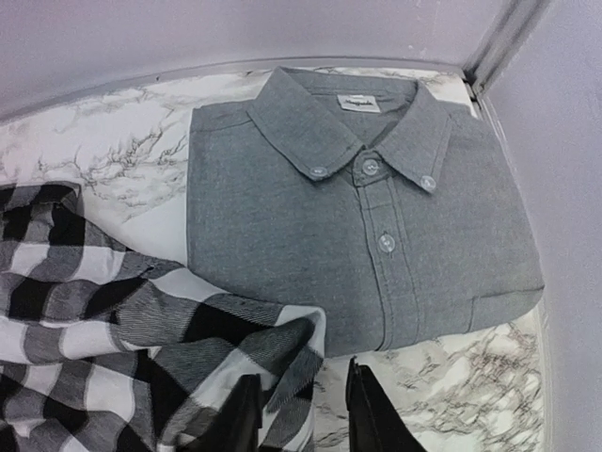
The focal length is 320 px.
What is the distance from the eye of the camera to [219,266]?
208 mm

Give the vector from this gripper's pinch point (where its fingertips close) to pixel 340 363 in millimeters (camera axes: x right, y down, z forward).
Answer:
(32, 49, 122)

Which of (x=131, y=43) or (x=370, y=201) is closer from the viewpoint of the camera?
(x=370, y=201)

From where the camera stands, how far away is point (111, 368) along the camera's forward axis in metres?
0.176

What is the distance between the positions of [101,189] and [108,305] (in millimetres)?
128

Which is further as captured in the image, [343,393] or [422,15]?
[422,15]

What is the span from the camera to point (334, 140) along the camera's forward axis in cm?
22.7

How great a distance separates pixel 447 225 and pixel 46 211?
31.5 centimetres

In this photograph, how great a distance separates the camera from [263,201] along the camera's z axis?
0.724 ft

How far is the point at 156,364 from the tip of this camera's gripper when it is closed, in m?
0.120

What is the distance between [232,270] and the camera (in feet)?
0.677

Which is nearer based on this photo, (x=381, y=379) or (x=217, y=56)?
(x=381, y=379)

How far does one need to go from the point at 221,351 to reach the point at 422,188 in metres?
0.175

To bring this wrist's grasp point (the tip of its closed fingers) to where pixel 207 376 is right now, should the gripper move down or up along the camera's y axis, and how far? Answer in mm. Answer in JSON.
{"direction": "down", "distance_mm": 31}

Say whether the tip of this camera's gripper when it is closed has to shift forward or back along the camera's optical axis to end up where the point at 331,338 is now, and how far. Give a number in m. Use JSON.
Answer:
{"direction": "forward", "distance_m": 0.097}

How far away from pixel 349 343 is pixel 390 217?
8.8cm

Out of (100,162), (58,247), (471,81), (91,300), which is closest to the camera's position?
(91,300)

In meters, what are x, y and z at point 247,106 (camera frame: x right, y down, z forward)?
(-0.038, -0.097, 0.258)

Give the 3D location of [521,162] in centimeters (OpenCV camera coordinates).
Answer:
(25.9, -6.9, 30.1)

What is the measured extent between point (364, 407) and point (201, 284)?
143 millimetres

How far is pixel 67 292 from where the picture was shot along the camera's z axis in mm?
180

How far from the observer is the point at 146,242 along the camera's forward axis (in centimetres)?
24.0

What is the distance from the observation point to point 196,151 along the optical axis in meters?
0.236

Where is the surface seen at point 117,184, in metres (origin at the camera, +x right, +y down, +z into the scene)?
(-0.155, -0.034, 0.255)

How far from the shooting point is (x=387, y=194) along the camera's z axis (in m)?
0.222

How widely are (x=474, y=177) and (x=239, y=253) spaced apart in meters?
0.194

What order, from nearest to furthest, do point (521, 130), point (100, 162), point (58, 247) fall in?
1. point (58, 247)
2. point (100, 162)
3. point (521, 130)
